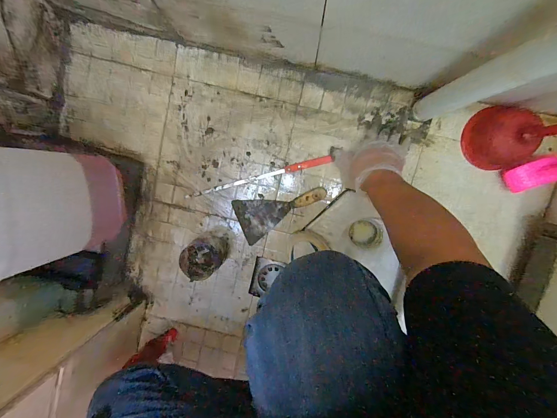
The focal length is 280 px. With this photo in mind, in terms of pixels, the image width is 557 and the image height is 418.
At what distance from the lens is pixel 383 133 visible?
0.596 meters

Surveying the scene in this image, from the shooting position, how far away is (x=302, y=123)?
24.99 inches

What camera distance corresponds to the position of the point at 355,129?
623 millimetres

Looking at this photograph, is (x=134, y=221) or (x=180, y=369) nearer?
(x=180, y=369)

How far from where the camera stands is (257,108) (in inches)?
25.07

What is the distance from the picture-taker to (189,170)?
0.663 meters

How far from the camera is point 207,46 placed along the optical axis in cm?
62.3

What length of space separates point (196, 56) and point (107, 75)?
0.696ft

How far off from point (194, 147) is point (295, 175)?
0.811 ft

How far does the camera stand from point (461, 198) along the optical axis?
0.630 metres

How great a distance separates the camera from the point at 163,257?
702mm

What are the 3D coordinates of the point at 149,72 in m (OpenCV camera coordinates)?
(-0.297, -0.314, 0.637)

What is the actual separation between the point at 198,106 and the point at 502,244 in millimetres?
752

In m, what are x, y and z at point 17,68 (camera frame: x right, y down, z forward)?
(-0.525, -0.283, 0.558)

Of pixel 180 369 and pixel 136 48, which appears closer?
pixel 180 369

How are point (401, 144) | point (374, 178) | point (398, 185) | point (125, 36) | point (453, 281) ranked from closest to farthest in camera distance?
point (453, 281) < point (398, 185) < point (374, 178) < point (401, 144) < point (125, 36)

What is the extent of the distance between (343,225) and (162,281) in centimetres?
47.6

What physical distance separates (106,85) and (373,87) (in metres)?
0.612

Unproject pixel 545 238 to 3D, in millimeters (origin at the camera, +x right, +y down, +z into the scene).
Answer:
(512, 56, 532)

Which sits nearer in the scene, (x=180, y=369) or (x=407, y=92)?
(x=180, y=369)

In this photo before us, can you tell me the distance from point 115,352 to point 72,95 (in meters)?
0.603

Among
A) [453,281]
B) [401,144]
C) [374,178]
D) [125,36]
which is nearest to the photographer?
[453,281]

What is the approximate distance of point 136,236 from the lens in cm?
68.4
